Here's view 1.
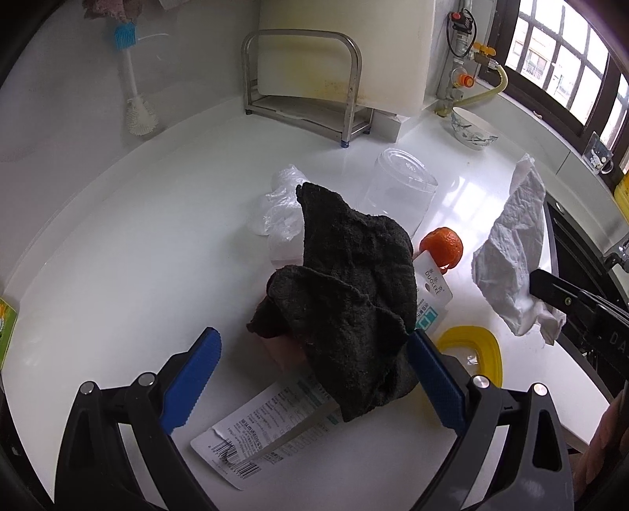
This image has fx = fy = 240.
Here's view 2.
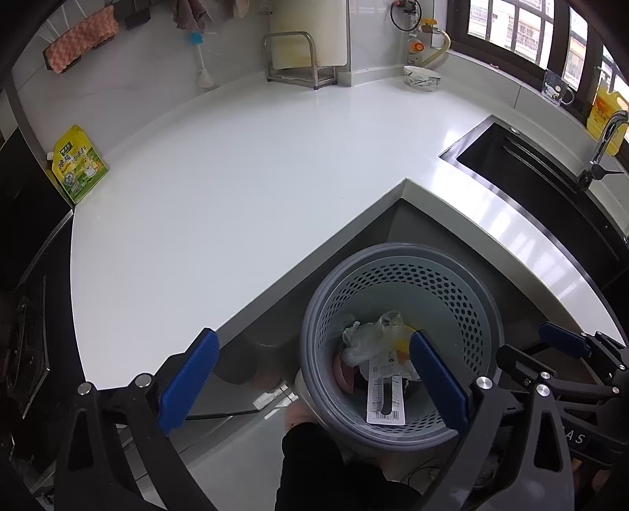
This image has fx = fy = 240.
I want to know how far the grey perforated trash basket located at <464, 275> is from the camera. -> 285 mm
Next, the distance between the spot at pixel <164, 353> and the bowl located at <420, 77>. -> 774 mm
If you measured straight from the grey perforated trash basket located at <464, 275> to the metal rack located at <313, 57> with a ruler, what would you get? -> 559 mm
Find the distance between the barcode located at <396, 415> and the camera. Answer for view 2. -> 260 mm
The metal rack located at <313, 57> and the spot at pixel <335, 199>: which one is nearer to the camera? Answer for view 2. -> The spot at pixel <335, 199>
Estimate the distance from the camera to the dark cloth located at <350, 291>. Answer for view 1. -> 112 mm
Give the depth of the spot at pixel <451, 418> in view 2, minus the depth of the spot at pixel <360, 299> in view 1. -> -47 mm
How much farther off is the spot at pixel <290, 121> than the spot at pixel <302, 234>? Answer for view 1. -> 163 mm
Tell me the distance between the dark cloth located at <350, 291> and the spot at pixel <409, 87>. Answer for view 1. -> 258 mm
